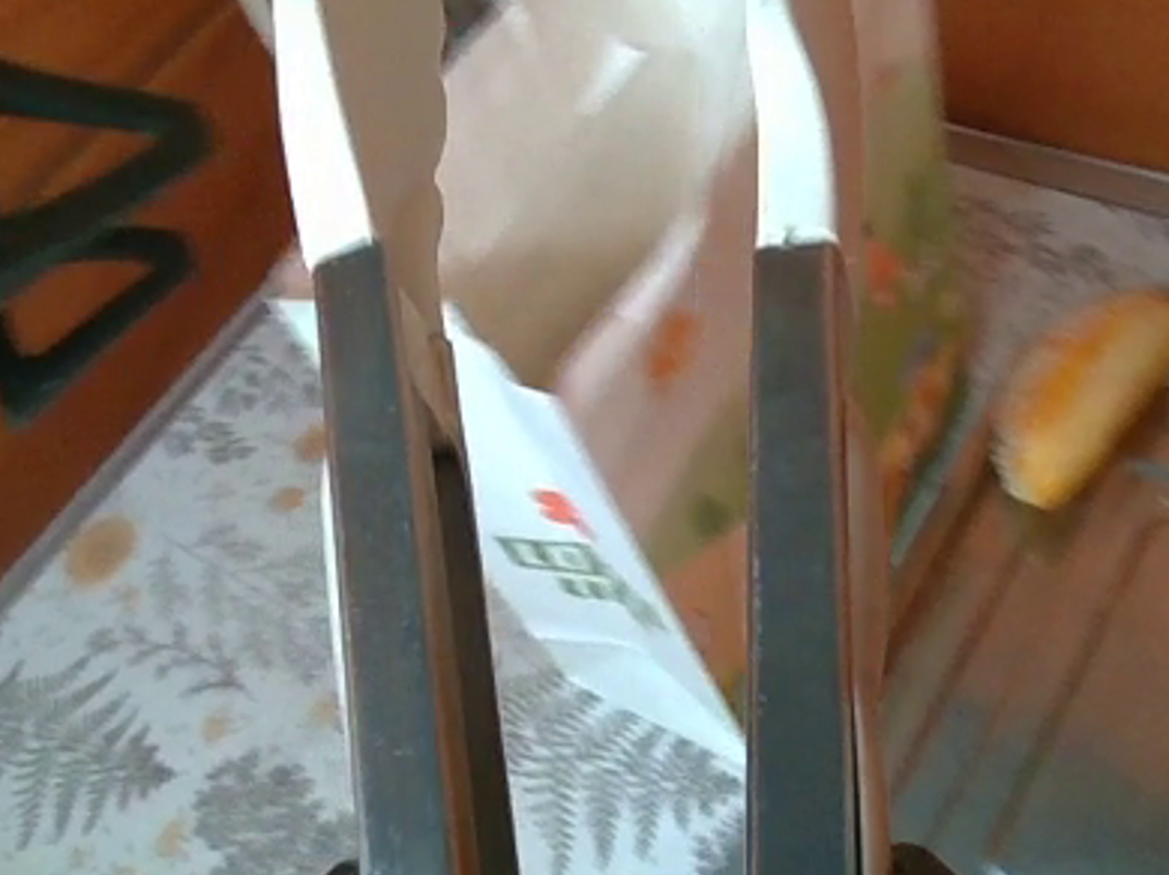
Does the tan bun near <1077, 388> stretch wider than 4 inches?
no
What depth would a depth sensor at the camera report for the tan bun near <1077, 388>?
approximately 19.0 inches
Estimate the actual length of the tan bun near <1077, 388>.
approximately 4.2 inches
